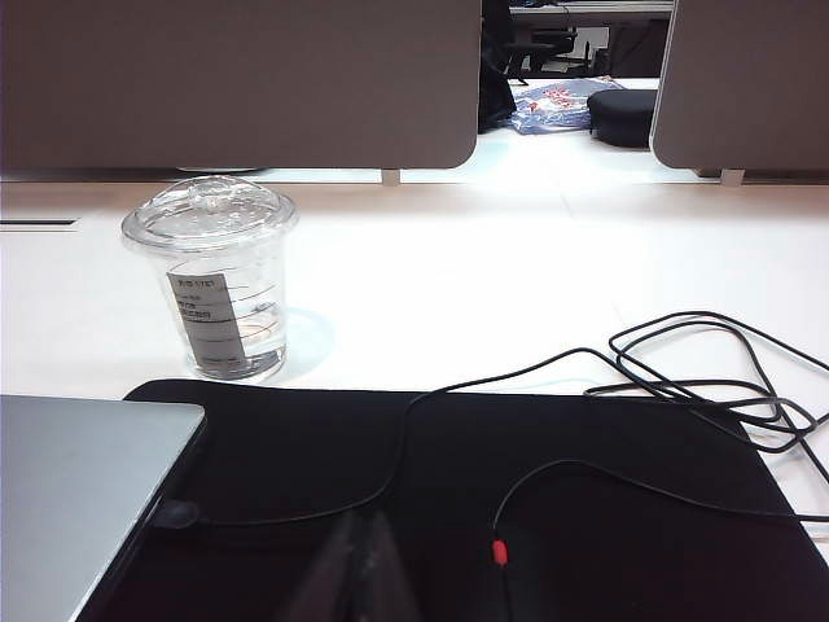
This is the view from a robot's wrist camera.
From the end effector fingertips to the laptop at [91, 465] it is 24.2 centimeters.
